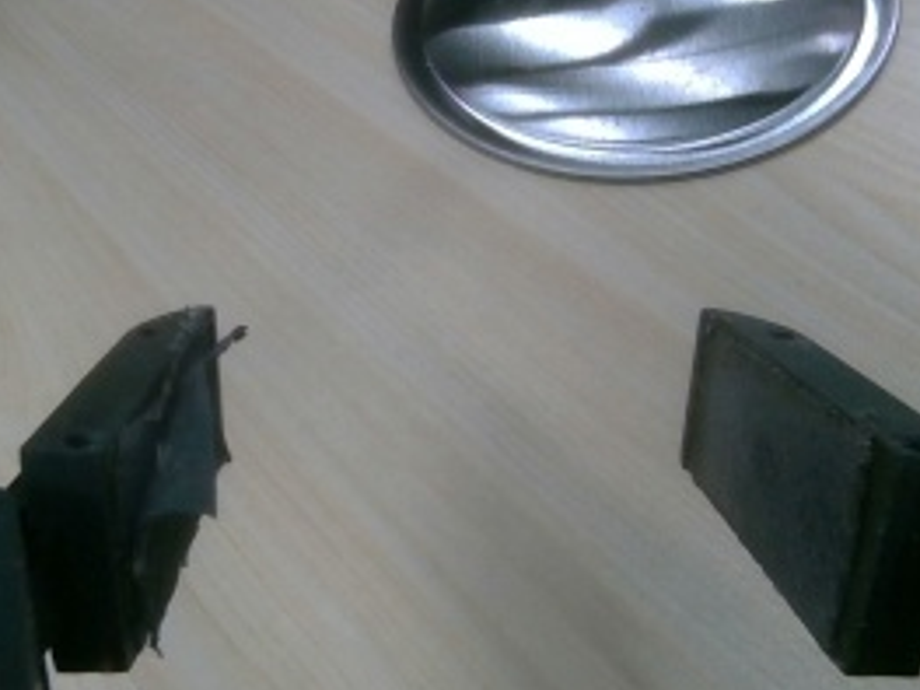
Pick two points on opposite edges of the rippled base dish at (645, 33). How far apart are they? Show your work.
Physical size ~ 14.2 cm
Opposite edges: (397, 33), (893, 33)
Size in the image = 893 - 397 = 496 px
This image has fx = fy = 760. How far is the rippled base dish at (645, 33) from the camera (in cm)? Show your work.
Depth = focal length * physical size / size in the image = 760 * 14.2 / 496 = 21.8 cm
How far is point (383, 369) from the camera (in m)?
0.19
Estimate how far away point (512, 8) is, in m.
0.24
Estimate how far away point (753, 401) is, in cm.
8.6
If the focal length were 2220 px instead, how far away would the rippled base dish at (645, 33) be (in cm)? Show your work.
Depth = focal length * physical size / size in the image = 2220 * 14.2 / 496 = 63.6 cm
